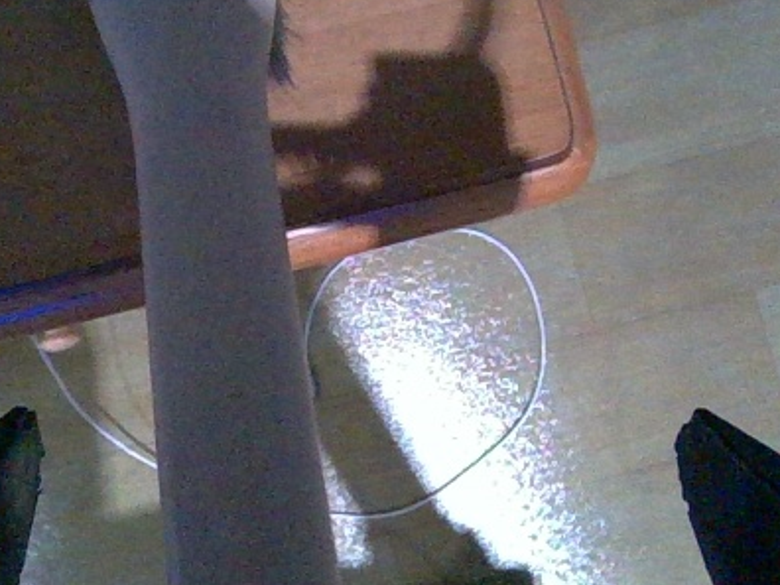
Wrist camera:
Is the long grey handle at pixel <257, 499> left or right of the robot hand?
left
